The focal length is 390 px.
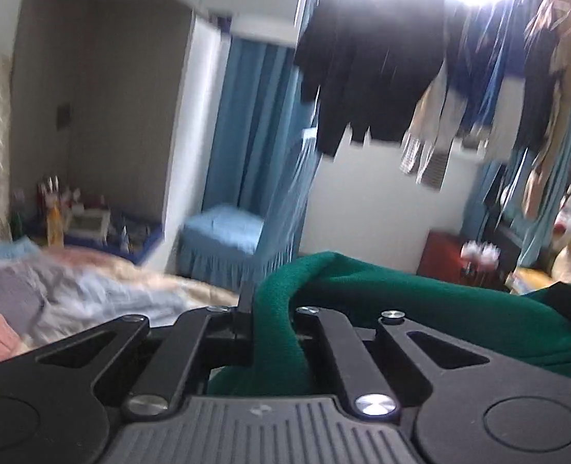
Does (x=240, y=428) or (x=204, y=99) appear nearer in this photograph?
(x=240, y=428)

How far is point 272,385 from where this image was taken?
100mm

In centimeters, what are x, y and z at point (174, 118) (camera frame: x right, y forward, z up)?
(-41.6, 136.8, 42.3)

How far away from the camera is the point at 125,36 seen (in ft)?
4.070

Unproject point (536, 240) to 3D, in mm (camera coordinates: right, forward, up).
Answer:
(1135, 1491, -58)

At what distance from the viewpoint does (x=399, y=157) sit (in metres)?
2.358

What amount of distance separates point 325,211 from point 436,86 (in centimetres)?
111.4

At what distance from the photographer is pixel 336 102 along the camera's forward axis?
4.586 feet

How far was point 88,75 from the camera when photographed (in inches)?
50.55

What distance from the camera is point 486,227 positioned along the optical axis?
2333 millimetres

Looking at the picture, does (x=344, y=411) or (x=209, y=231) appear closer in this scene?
(x=344, y=411)

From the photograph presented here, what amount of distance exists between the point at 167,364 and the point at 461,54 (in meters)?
1.810

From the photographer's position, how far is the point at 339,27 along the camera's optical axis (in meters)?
1.350

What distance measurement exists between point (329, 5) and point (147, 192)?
1145 mm

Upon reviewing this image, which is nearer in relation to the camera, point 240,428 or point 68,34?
point 240,428

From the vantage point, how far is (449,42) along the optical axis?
148.5 centimetres

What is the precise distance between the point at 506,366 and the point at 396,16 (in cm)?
142.4

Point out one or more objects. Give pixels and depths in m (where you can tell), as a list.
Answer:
- hanging clothes [372,62]: 1.292 m
- green garment [442,319]
